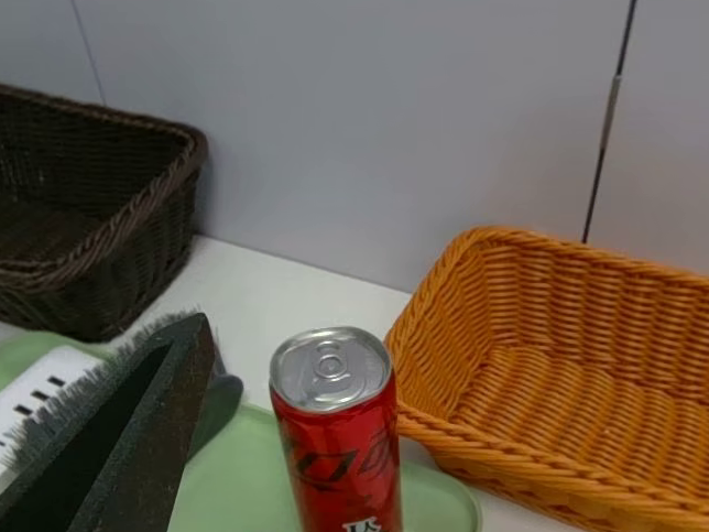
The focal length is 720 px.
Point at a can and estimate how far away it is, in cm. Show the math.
Pixel: (331, 366)
Opposite edges: (287, 460), (397, 448)
Size in the image = sqrt((397 - 287)^2 + (460 - 448)^2) = 111 px
Physical size ≈ 5.2 cm
Depth = focal length * physical size / size in the image = 720 * 5.2 / 111 = 33.7 cm
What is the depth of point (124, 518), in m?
0.083
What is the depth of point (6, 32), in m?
0.573
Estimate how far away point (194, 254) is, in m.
0.625
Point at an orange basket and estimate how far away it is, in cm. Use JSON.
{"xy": [586, 402], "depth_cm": 49.5}
